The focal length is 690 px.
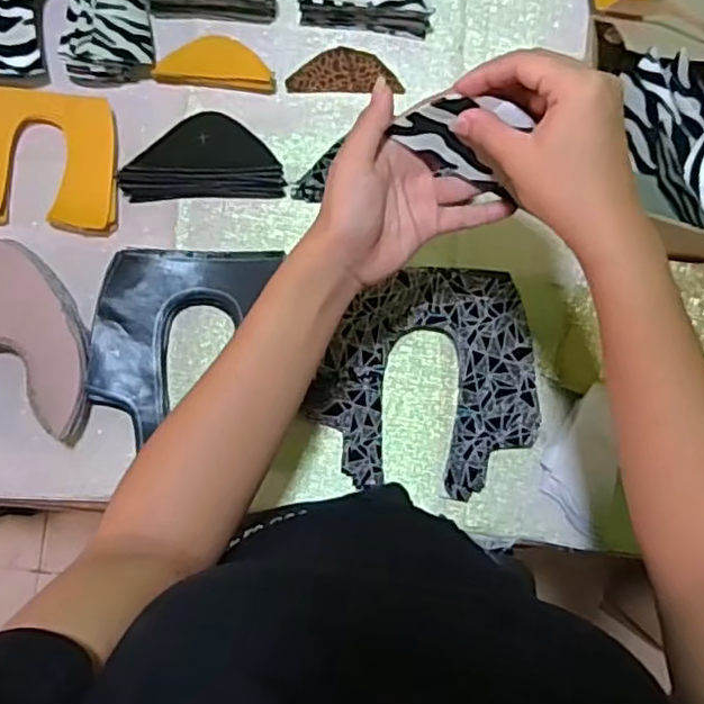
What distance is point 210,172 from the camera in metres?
0.614

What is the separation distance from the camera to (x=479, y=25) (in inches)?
26.45

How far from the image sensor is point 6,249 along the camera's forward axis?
0.595 meters

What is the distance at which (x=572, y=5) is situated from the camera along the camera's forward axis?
672 mm

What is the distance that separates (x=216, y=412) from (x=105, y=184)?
343mm

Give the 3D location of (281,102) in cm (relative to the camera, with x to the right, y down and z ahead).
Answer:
(-6.7, -23.7, 65.9)

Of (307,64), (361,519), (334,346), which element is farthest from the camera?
(307,64)

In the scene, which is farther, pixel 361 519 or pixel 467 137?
pixel 361 519

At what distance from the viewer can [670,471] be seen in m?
0.361

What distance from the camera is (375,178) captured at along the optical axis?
1.274 ft

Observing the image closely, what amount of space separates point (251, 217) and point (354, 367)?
6.99 inches

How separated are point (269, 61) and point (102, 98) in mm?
160

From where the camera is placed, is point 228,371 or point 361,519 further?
point 361,519

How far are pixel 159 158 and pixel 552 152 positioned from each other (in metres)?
0.385

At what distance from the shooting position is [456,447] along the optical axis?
593 millimetres

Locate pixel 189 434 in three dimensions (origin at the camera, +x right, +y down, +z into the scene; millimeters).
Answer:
(-93, 47, 391)

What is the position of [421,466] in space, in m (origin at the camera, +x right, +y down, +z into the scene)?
(0.060, 0.100, 0.605)

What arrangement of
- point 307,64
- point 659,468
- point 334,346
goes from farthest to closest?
point 307,64, point 334,346, point 659,468

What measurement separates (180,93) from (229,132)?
0.083 m

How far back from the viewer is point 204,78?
66.3cm

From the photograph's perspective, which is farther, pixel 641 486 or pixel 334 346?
pixel 334 346

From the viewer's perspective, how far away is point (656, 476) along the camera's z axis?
366mm

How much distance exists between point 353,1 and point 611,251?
15.62 inches
